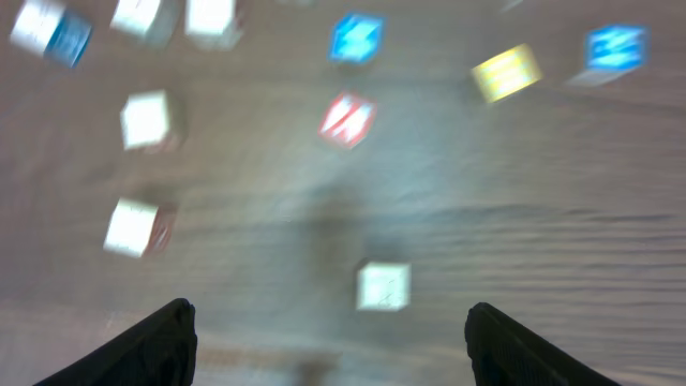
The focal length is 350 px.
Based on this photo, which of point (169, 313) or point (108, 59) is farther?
point (108, 59)

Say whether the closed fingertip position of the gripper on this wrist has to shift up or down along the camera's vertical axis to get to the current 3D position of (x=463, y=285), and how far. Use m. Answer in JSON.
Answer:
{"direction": "down", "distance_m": 0.039}

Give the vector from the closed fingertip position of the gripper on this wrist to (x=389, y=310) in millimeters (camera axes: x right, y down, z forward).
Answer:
(39, 58, 177)

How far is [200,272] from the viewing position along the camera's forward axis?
0.914 ft

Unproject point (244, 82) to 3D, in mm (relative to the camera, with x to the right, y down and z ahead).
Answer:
(-78, -90, 286)

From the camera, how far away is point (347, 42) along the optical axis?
252 mm

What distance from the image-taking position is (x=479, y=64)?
28.0cm

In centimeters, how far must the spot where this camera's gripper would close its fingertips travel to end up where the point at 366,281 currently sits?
15.4

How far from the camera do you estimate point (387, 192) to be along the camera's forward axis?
0.277m

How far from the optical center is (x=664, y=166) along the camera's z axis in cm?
27.1

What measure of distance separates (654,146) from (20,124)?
0.519m

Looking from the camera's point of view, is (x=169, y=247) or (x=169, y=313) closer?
(x=169, y=313)

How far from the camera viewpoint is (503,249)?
27.1 cm

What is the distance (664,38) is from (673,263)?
0.586 feet

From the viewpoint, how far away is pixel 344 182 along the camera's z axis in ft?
0.914

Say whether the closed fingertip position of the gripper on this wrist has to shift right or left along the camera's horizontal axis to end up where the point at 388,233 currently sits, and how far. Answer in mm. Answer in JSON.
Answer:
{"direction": "right", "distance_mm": 39}

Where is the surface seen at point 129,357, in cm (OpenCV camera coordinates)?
(-4.0, 3.2, 6.6)

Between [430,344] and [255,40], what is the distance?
283mm

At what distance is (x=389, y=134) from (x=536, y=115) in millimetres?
118

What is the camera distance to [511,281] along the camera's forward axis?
0.886 feet

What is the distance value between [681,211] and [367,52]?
273 millimetres

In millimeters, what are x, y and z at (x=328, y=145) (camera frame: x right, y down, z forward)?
(-9, -37, 280)

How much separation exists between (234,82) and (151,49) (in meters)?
0.077

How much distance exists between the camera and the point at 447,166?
0.276m

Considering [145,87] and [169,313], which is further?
[145,87]
